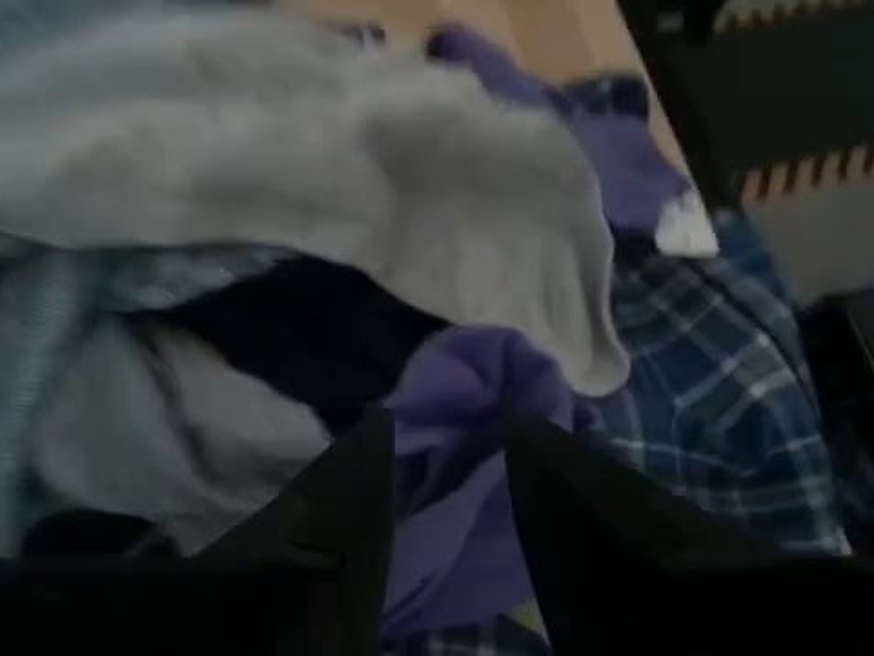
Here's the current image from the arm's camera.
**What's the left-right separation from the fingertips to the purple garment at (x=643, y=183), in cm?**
right 11.2 cm

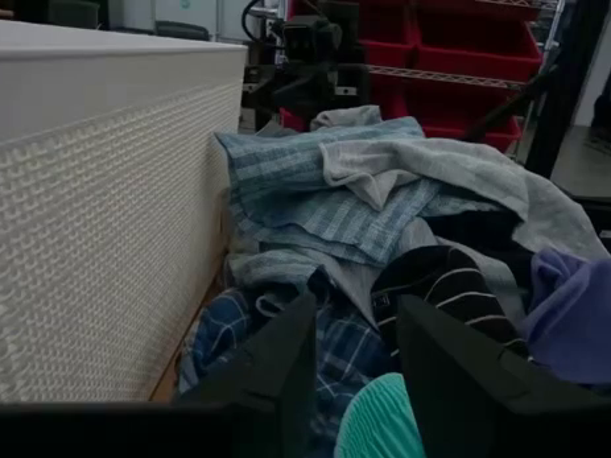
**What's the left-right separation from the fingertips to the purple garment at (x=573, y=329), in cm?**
right 15.9 cm

